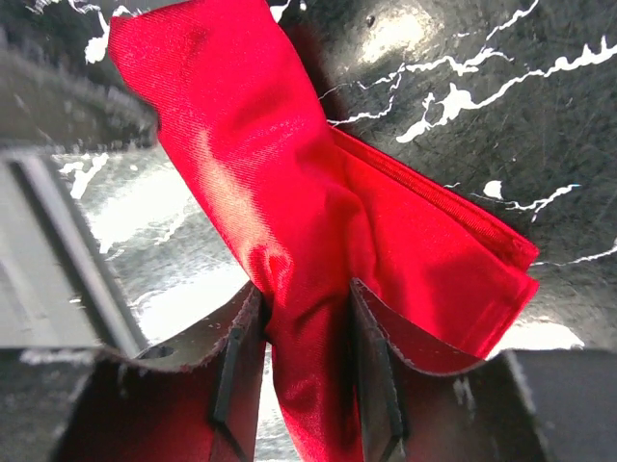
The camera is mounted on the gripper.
Is the red napkin at (313,209) less than 0.9 inches from the gripper's fingertips? Yes or no?
Answer:
No
